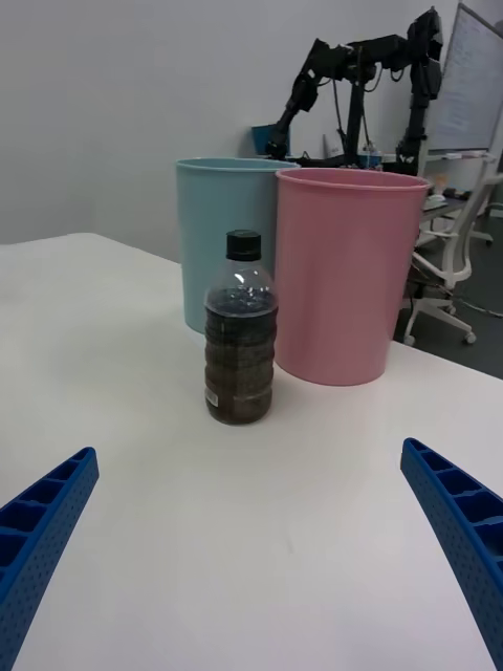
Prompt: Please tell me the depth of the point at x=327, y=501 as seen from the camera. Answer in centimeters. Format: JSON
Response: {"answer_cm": 33.0}

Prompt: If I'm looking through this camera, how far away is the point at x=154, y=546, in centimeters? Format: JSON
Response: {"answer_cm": 28.9}

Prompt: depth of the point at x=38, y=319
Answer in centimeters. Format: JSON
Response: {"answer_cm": 60.6}

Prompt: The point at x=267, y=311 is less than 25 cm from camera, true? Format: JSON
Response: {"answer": false}

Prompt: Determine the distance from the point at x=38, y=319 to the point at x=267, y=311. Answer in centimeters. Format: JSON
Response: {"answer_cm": 40.9}

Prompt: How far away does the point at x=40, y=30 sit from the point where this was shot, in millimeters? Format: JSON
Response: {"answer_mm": 1269}

